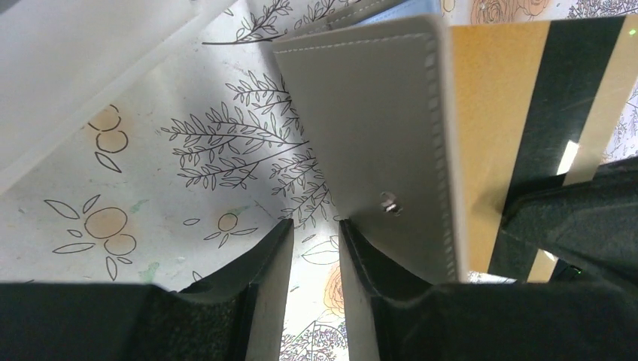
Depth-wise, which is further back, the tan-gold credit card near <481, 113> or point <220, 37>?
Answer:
Point <220, 37>.
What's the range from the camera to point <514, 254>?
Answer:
Depth: 10.5 centimetres.
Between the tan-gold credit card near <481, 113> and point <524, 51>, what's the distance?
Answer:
About 1.6 centimetres.
